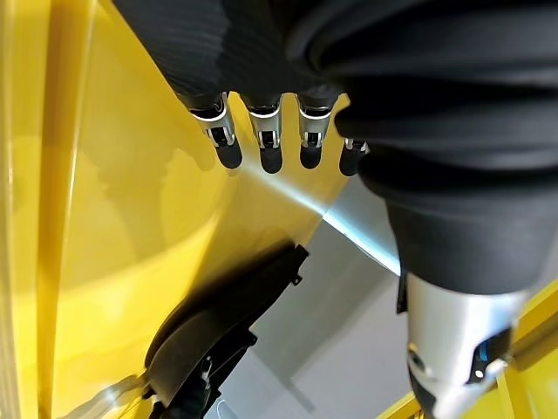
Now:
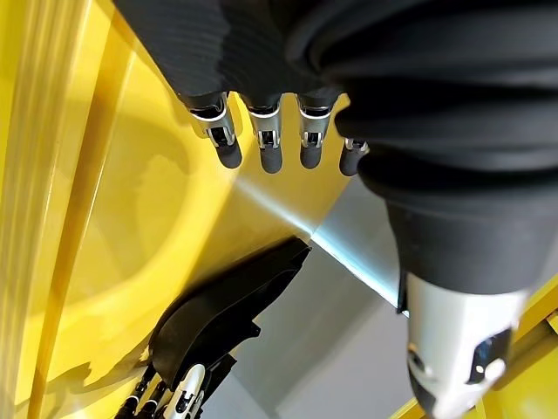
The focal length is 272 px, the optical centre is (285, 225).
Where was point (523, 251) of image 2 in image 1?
on the gripper
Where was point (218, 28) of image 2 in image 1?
on the gripper
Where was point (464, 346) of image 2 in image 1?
on the gripper
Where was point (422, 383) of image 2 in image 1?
on the gripper
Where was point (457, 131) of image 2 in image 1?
on the gripper
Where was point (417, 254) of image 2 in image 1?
on the gripper
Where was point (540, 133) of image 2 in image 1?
on the gripper
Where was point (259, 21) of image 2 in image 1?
on the gripper
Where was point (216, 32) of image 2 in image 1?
on the gripper
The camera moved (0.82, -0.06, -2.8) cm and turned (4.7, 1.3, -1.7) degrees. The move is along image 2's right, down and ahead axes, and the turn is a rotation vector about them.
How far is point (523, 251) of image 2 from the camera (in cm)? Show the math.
Match in image 1: it moves with the camera, so can't triangulate
Estimated depth ≈ 5.1 cm
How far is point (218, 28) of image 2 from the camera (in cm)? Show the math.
Match in image 1: it moves with the camera, so can't triangulate
Estimated depth ≈ 6.8 cm
